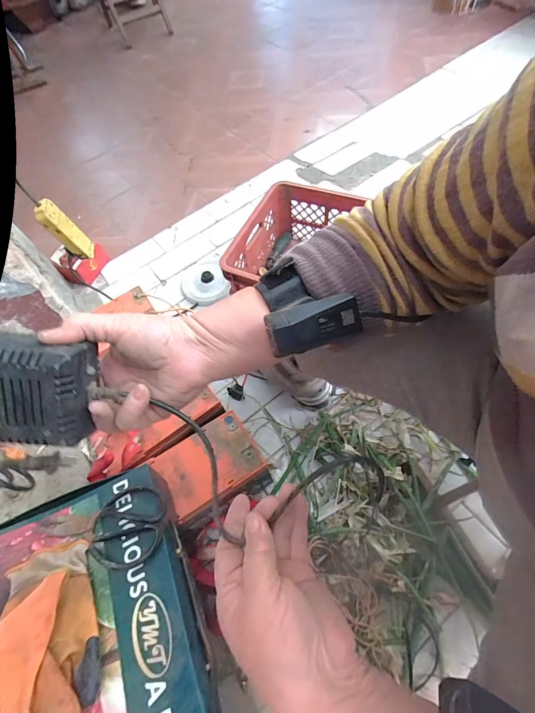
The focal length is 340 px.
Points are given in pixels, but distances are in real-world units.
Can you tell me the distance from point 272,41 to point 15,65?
1.154 m

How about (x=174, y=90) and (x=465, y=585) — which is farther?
(x=174, y=90)

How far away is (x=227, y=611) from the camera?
9.00 inches

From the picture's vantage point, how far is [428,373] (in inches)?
13.61

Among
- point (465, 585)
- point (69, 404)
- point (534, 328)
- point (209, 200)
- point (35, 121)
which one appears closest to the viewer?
point (534, 328)

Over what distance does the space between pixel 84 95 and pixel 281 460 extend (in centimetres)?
171.5

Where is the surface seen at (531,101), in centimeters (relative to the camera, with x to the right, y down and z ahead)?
(12.3, -11.9, 15.8)

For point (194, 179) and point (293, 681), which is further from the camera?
point (194, 179)

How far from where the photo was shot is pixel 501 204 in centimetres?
17.5

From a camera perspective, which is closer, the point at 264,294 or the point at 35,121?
the point at 264,294

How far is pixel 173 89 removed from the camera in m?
1.360

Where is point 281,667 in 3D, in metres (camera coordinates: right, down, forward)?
(0.008, 0.172, 0.187)

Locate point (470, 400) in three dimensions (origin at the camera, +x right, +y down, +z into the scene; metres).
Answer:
(0.204, 0.044, 0.340)

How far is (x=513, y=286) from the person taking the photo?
169mm

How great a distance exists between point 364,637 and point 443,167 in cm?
67.8

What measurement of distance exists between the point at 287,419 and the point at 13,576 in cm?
51.1

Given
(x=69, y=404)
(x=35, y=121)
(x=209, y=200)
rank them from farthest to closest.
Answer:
(x=35, y=121), (x=209, y=200), (x=69, y=404)

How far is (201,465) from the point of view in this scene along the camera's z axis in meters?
0.569

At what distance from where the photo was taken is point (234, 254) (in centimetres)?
78.7

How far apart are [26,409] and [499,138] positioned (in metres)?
0.330

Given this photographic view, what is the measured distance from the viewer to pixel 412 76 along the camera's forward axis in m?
1.353

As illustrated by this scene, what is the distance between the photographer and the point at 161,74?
1.382 metres

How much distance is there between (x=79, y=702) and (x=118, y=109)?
69.78 inches
